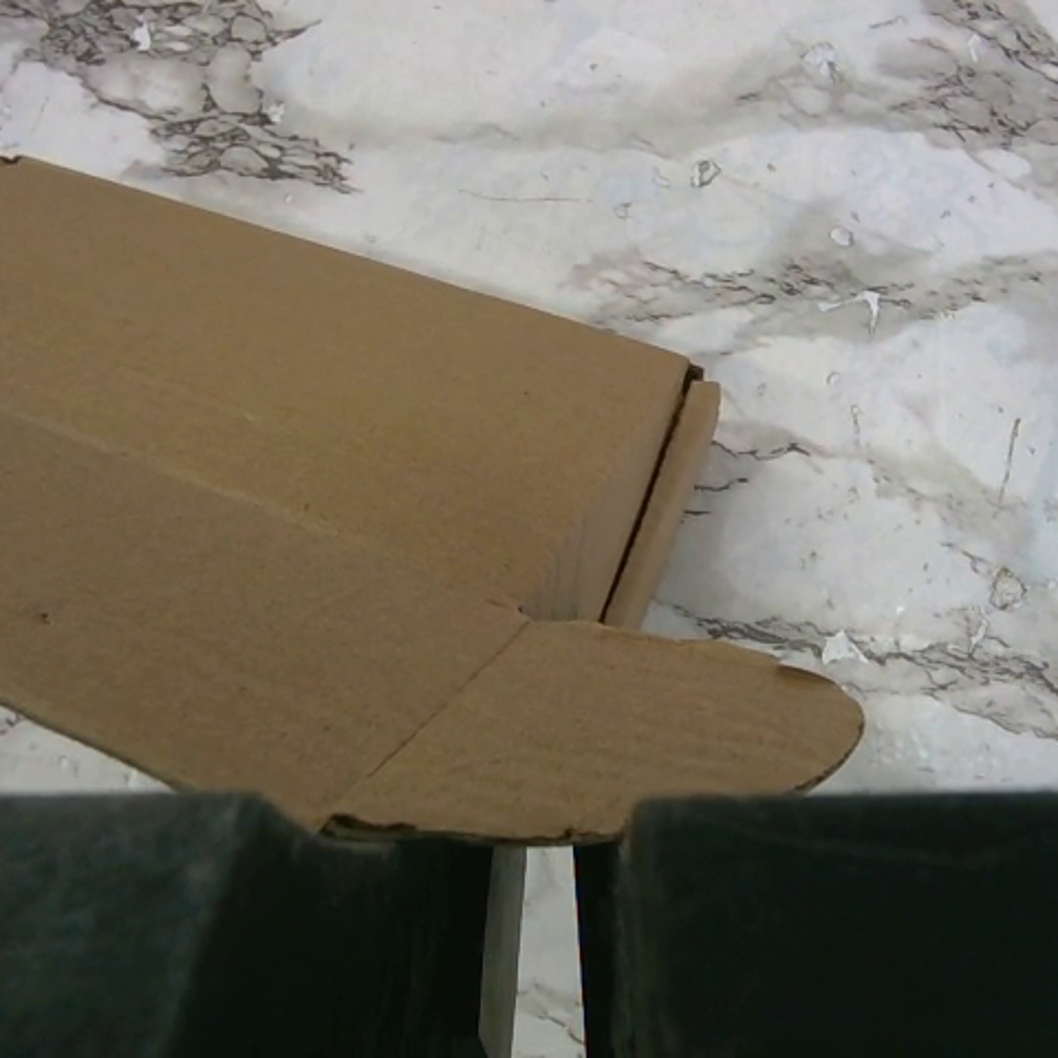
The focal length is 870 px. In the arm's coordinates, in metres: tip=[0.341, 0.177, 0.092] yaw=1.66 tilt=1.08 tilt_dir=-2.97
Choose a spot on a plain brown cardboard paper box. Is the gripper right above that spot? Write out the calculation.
Plain brown cardboard paper box: pixel (331, 616)
Where the gripper would land: (553, 639)
Gap right in the image ≈ -0.014 m
Gap up in the image ≈ -0.002 m
Image right, in the arm's axes = (cos(yaw), sin(yaw)) = (cos(1.66), sin(1.66)) = (-0.089, 0.996)
Image up, in the arm's axes = (-sin(yaw), cos(yaw)) = (-0.996, -0.089)
Move = gap right * image right + gap up * image up = -0.014 * (-0.089, 0.996) + (-0.002) * (-0.996, -0.089) = (0.003, -0.014) m
Goal = tip + move = (0.341, 0.177) + (0.003, -0.014) = (0.344, 0.163) m
Distance to move = sqrt(0.003^2 + (-0.014)^2) = 0.014 m
Lined up (within 0.02 m)? 0.014 < 0.02, so yes
